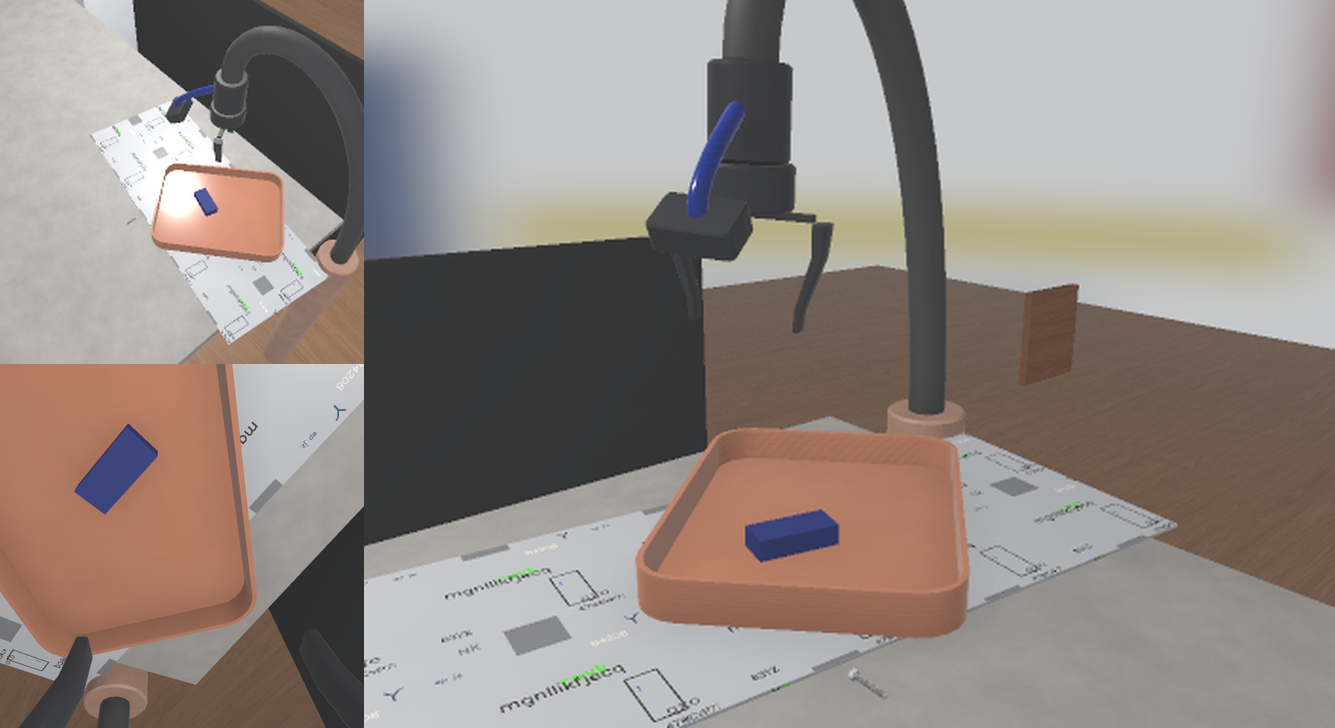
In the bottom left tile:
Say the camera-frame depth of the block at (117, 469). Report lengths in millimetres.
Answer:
234 millimetres
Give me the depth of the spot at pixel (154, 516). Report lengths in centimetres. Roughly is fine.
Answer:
28 centimetres
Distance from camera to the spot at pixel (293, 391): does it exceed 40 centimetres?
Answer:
No
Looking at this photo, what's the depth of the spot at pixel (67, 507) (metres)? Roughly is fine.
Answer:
0.27 metres
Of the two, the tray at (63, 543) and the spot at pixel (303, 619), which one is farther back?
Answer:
The spot at pixel (303, 619)
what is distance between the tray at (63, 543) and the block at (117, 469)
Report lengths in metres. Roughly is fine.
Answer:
0.10 metres
